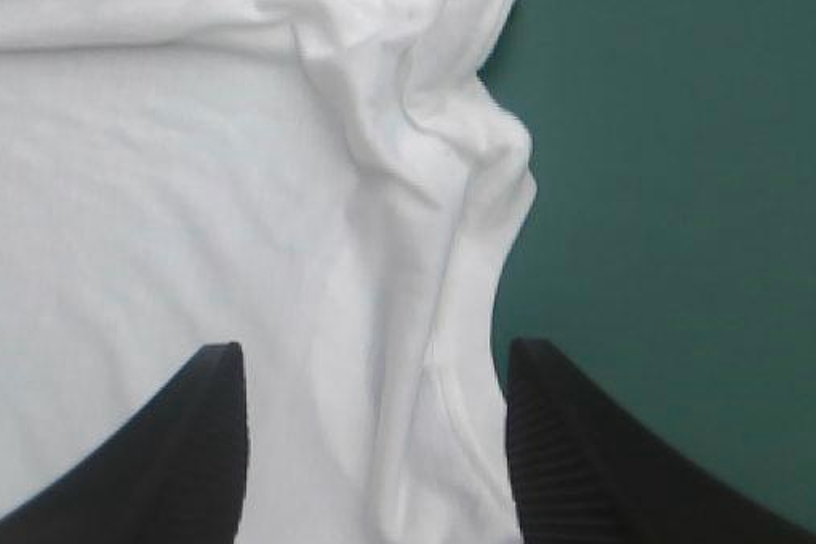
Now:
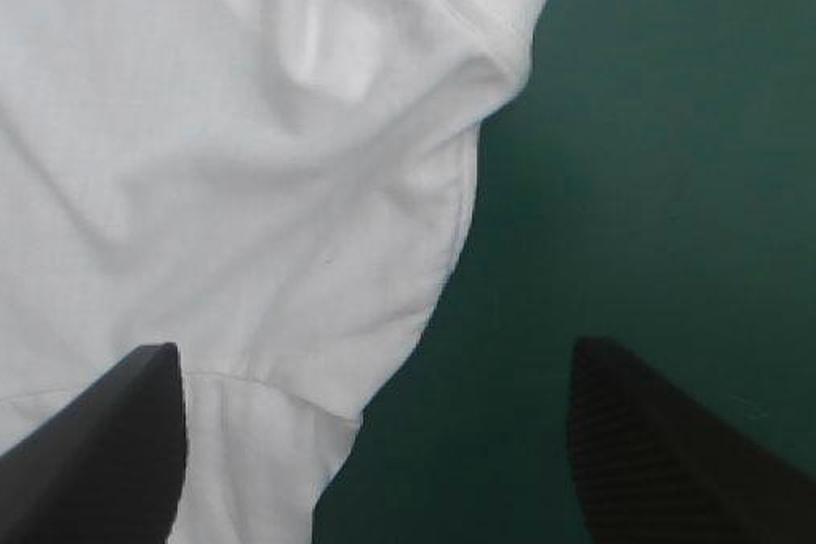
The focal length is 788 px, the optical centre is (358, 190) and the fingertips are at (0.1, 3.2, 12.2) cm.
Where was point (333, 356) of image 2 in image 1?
out of view
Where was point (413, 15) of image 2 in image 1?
[472, 503]
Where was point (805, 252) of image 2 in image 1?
out of view
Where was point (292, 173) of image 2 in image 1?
out of view
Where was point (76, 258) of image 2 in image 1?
out of view
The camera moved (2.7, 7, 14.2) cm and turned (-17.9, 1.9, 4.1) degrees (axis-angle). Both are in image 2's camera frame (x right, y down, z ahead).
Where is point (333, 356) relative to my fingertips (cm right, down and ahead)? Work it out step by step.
Same point in image 1: out of view, so can't triangulate
Depth ~ 24.9 cm
Right of the camera = (x - centre x) * depth / focal length = (333 - 358) * 24.9 / 788 = -0.8 cm
Down from the camera = (y - centre y) * depth / focal length = (356 - 190) * 24.9 / 788 = 5.2 cm
Offset = (right, down, depth) - fingertips = (-0.8, 5.2, 24.9) - (0.1, 3.2, 12.2) = (-0.9, 2.0, 12.7) cm
Between the fingers? no
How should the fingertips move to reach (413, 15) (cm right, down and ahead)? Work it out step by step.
Same point in image 1: (472, 503)
Lens distortion: small
With the camera's turn undone = (472, 503) rotated by (17.9, -1.9, -4.1) degrees = (451, 234)
Parallax in y = 234 - 15 = 219 px
Pixels from centre = 234 - 190 = 44 px
Depth = (focal length * move down - pixels from centre * move ahead) / parallax = (788 * 7 - 44 * 14.2) / 219 = (5516 - 624.8) / 219 = 4891.2 / 219 = 22.3 cm
Right of the camera = (x - centre x) * depth / focal length = (413 - 358) * 22.3 / 788 = 1.6 cm
Down from the camera = (y - centre y) * depth / focal length = (15 - 190) * 22.3 / 788 = -5.0 cm
Offset = (right, down, depth) - fingertips = (1.6, -5.0, 22.3) - (0.1, 3.2, 12.2) = (1.5, -8.2, 10.1) cm
Between the fingers? no
